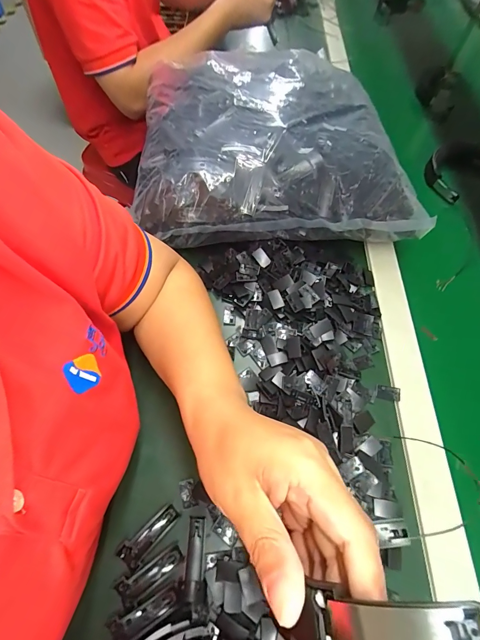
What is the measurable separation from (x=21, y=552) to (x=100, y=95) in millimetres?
848

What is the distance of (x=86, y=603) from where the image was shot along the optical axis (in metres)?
0.30

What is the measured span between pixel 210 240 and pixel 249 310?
11.1 centimetres

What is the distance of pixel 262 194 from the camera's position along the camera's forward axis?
0.40 m

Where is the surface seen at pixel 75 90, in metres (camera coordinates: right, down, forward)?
(-0.371, -0.520, 0.741)

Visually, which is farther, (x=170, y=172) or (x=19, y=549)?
(x=170, y=172)

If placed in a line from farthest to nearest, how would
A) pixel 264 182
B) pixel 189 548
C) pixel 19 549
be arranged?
pixel 264 182 → pixel 189 548 → pixel 19 549

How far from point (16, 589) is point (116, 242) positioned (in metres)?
0.22

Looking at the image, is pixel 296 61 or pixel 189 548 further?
pixel 296 61

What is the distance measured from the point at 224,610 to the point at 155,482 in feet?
0.40

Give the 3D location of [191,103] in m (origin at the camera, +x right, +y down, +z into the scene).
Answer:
(-0.059, -0.265, 0.403)

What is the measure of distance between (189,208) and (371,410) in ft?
1.01

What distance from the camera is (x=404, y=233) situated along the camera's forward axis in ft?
1.48

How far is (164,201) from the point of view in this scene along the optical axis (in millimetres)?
385

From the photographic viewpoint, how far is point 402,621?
126mm

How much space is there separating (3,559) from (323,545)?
0.17m

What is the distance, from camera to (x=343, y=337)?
412 millimetres

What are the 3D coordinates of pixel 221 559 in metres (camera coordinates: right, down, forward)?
(-0.016, 0.213, 0.308)

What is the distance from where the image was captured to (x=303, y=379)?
15.14 inches

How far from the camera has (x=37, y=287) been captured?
19.1 cm

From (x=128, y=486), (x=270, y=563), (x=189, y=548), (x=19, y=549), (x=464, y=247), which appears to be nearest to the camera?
(x=270, y=563)

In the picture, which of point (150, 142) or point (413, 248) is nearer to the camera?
point (150, 142)

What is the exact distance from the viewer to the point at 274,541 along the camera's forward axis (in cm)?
15.6
